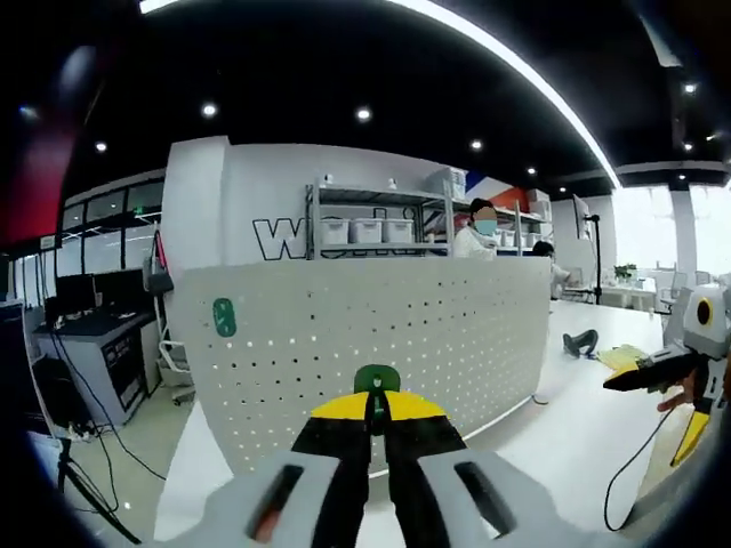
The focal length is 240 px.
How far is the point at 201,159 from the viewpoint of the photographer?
71.68 inches

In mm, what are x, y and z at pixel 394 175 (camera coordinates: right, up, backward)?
(300, 1374, -2972)

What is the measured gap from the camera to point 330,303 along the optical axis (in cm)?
27.9

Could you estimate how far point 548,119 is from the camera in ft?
6.746

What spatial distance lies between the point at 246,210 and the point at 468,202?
2.661 meters

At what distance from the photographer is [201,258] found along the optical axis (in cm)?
193.1

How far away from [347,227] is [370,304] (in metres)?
2.060

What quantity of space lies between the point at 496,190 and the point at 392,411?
4.608 m

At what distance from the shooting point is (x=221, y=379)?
0.762 ft

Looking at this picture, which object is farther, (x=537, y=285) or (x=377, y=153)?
(x=377, y=153)

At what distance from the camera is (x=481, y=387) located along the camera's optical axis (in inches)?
15.49

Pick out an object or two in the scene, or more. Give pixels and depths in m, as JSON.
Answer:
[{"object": "pegboard", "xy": [377, 343], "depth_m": 0.305}]

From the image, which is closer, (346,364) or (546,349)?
(346,364)

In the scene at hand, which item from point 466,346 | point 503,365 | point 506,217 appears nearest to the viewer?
point 466,346

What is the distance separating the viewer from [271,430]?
257 millimetres

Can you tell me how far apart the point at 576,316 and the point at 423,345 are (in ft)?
4.678

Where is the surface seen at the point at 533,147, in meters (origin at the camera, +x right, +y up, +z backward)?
(2.644, 2.145, -2.841)

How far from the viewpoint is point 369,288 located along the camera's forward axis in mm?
295
